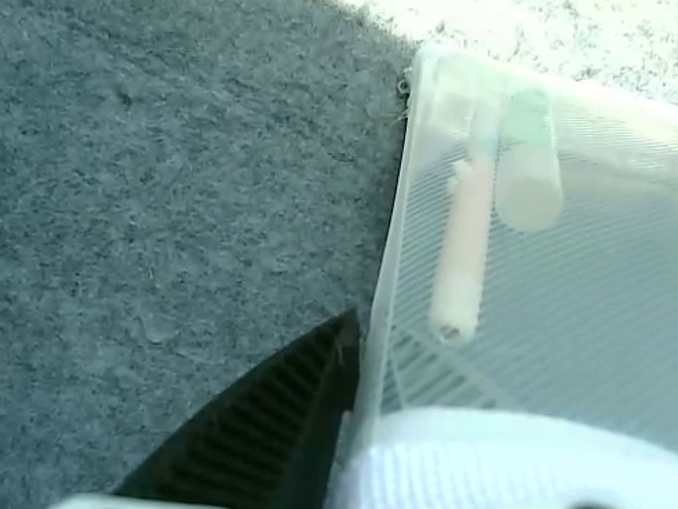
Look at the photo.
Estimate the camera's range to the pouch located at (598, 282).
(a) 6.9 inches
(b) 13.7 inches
a
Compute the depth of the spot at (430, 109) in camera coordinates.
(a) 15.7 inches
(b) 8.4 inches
b
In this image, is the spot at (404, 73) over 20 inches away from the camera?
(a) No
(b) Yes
a
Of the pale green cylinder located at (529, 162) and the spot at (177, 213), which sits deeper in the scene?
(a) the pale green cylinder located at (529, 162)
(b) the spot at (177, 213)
b
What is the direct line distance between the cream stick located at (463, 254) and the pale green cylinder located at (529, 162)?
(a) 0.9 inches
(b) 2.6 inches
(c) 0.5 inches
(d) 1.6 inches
d
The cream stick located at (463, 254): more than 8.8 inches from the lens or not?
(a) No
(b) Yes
a
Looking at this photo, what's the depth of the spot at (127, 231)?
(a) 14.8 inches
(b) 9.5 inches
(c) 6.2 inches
b
